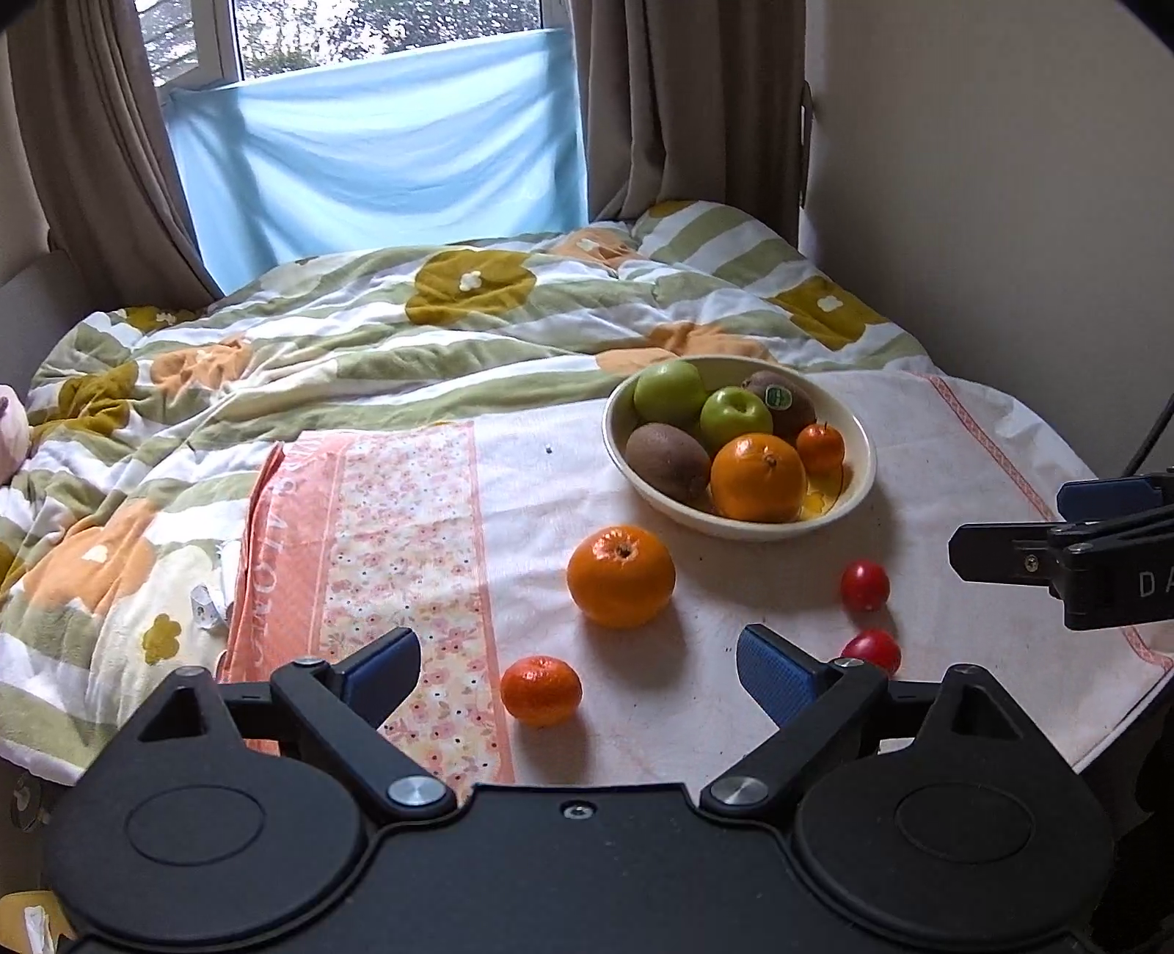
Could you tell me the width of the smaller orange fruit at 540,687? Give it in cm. 3.9
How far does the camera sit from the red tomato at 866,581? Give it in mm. 289
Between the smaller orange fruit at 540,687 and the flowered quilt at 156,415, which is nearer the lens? smaller orange fruit
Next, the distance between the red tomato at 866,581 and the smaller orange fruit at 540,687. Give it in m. 0.196
